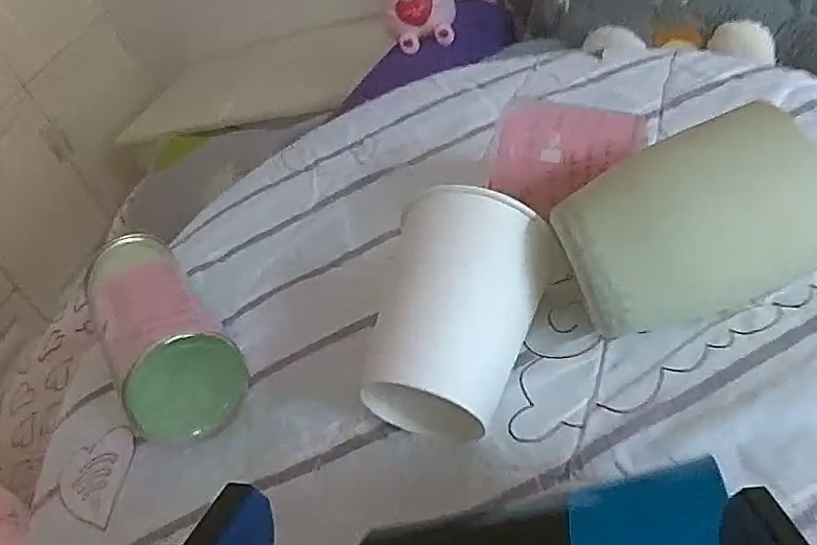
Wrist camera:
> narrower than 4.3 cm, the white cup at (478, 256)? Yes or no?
No.
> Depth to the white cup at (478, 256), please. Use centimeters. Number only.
25.2
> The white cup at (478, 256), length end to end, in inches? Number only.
4.0
